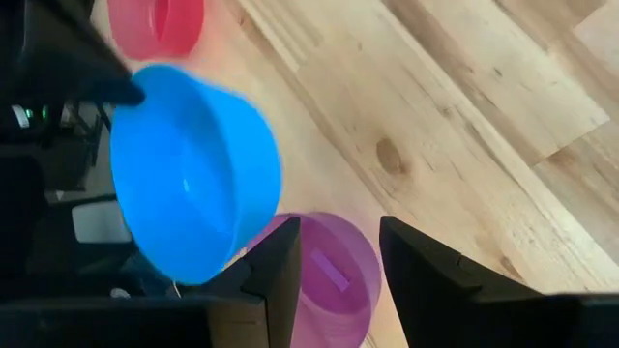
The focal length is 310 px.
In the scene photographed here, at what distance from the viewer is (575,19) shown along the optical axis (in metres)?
0.17

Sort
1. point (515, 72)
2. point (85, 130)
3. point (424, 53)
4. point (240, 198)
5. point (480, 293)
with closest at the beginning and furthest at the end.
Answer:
1. point (480, 293)
2. point (240, 198)
3. point (515, 72)
4. point (424, 53)
5. point (85, 130)

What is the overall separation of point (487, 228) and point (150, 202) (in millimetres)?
225

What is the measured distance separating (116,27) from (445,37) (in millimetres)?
342

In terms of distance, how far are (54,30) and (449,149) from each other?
21.8 cm

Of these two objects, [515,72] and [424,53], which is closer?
[515,72]

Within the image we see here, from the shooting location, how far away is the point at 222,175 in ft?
0.64

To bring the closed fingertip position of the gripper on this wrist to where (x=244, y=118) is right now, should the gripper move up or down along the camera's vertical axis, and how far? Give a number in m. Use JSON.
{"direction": "up", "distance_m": 0.047}

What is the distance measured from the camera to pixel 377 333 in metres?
0.26

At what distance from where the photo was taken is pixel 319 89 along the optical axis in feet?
0.86

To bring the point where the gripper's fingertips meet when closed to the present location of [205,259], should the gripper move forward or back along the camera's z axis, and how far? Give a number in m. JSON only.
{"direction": "forward", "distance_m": 0.072}

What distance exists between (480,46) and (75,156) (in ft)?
9.96

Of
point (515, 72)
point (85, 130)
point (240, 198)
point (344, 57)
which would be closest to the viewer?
point (240, 198)

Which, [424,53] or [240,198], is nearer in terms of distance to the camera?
[240,198]

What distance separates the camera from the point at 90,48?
145 millimetres

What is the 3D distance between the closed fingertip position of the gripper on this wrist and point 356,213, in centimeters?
15.1

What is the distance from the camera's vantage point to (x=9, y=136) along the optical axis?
0.56 metres

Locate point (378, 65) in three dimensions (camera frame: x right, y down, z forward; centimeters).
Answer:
(4.6, -8.1, 23.1)

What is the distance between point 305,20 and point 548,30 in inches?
6.69

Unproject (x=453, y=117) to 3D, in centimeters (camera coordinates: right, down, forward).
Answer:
(9.1, -3.8, 20.8)

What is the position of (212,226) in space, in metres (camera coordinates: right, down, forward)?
(-0.067, 0.033, 0.204)

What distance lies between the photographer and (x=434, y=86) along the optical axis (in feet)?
0.69

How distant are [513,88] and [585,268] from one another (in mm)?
112

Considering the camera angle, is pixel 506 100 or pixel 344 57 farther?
pixel 344 57

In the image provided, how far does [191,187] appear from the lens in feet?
0.72

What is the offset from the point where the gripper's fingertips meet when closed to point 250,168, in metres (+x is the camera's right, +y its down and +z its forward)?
(-0.042, -0.022, 0.044)

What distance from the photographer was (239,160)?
146 mm
